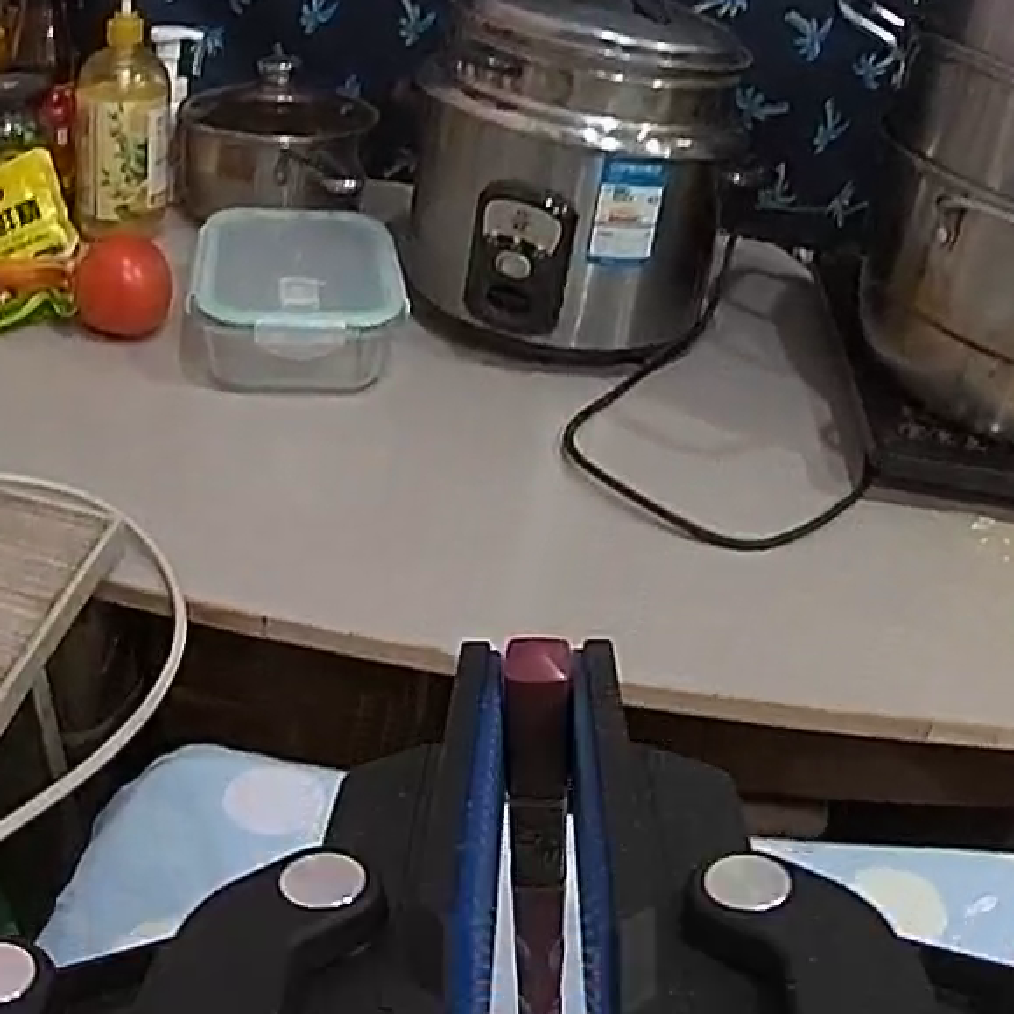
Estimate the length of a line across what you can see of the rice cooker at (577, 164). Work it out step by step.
Actual span ≈ 24.2 cm
Endpoints: (420, 154), (743, 176)
Span in pixels = √((743 - 420)² + (176 - 154)²) = 324 px
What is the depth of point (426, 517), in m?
0.632
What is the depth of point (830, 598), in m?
0.619
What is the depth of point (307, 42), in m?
1.031
